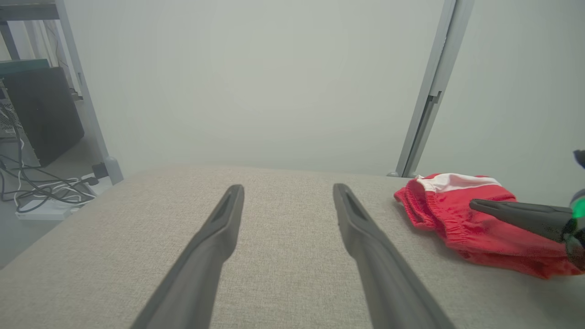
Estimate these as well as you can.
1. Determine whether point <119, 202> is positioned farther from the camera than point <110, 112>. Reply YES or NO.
NO
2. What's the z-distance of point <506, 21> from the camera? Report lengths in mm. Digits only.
535
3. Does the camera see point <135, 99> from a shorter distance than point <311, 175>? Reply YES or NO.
NO
